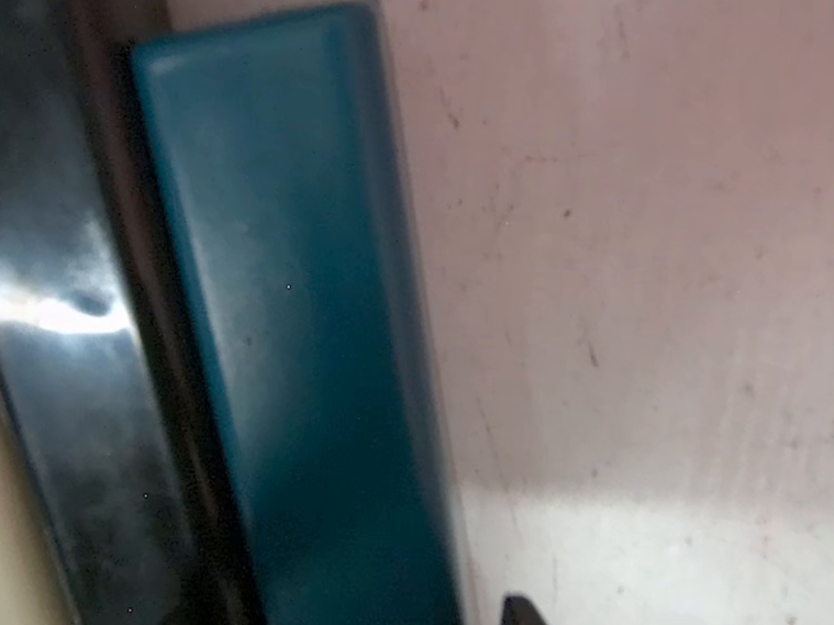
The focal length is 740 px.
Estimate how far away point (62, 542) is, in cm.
9.7
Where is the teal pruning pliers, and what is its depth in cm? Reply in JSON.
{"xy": [318, 360], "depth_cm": 8.7}
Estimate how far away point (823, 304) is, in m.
0.110
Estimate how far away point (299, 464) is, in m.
0.091
